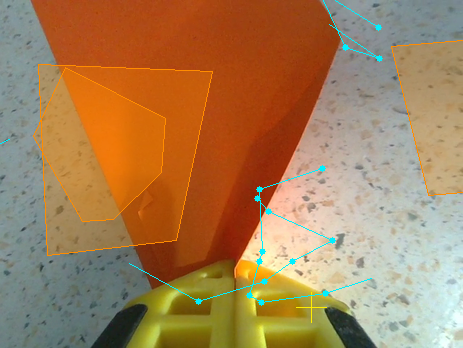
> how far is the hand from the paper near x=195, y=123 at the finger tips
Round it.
Approx. 6cm.
